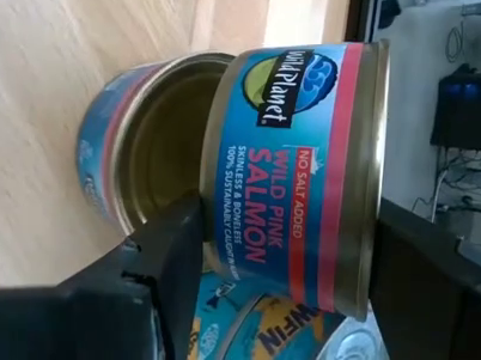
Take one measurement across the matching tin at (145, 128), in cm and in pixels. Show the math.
True span: about 5.8 cm
Edges: (118, 225), (165, 61)
Span in pixels = sqrt((165 - 118)^2 + (225 - 61)^2) = 171 px
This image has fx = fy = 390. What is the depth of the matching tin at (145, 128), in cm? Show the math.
Distance = focal length * true span / span in pixels = 390 * 5.8 / 171 = 13.2 cm
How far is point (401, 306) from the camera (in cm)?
7.8
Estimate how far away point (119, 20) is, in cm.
16.5
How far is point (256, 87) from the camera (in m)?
0.10
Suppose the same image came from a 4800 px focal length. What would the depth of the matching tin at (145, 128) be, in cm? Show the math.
Distance = focal length * true span / span in pixels = 4800 * 5.8 / 171 = 162.8 cm
